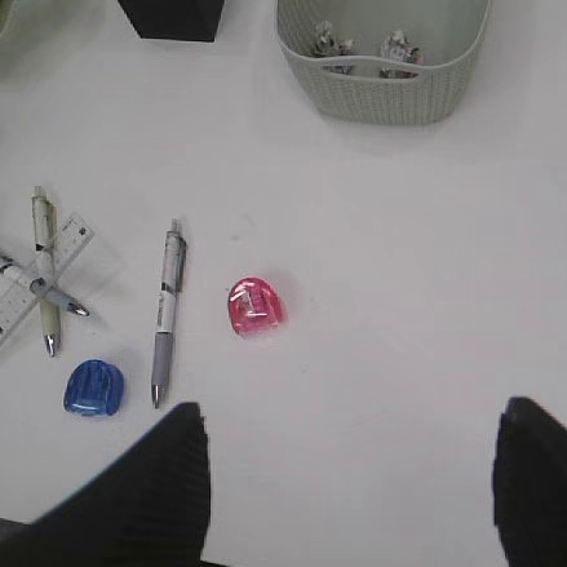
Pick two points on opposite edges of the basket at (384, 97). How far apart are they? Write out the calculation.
True size ≈ 13.5 cm
Edges: (287, 63), (475, 63)
Size in pixels = 475 - 287 = 188 px
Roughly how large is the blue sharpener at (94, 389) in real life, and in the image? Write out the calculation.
True size ≈ 4.1 cm
Edges: (94, 359), (94, 416)
Size in pixels = 416 - 359 = 57 px
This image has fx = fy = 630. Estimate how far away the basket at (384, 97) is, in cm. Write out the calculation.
Depth = focal length * true size / size in pixels = 630 * 13.5 / 188 = 45.2 cm
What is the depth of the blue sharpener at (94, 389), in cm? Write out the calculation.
Depth = focal length * true size / size in pixels = 630 * 4.1 / 57 = 45.3 cm
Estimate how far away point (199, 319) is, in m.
0.488
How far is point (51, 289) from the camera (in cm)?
48.4
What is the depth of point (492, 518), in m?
0.421
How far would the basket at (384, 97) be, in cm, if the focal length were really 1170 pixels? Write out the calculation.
Depth = focal length * true size / size in pixels = 1170 * 13.5 / 188 = 84.0 cm
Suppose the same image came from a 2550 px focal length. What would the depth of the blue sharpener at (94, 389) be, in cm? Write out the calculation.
Depth = focal length * true size / size in pixels = 2550 * 4.1 / 57 = 183.4 cm
